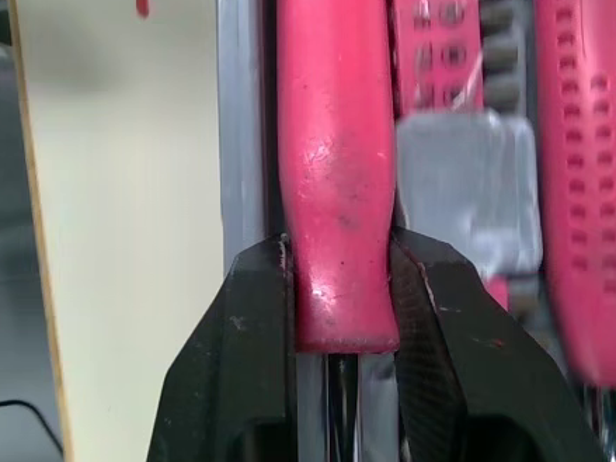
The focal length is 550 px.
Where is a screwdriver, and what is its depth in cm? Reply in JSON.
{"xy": [333, 120], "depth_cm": 9.2}
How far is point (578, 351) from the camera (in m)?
0.101
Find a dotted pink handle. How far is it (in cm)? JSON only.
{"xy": [597, 120], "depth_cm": 9.9}
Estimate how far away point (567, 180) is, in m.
0.101
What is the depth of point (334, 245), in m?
0.089
